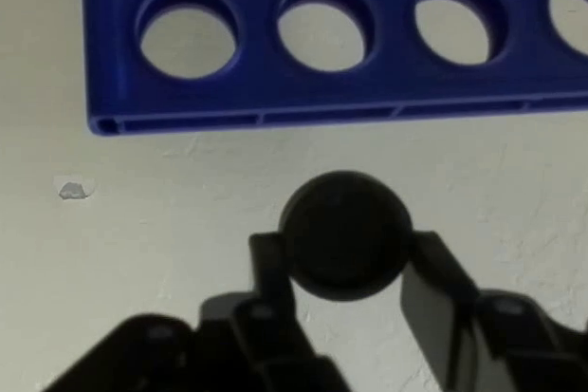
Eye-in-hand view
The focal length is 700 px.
Operator: Sliding the small chip at <73, 191> away from the black disc? Push it left or right, as the camera sees it?
a: right
b: left
Robot: b: left
Operator: If the camera were focused on the small chip at <73, 191>, would switching to the black disc mean focusing farther away?
a: yes
b: no
Robot: b: no
Operator: Scanning the image like a line of English text, which would you come to first, the small chip at <73, 191> or the black disc?
a: the black disc
b: the small chip
Robot: b: the small chip
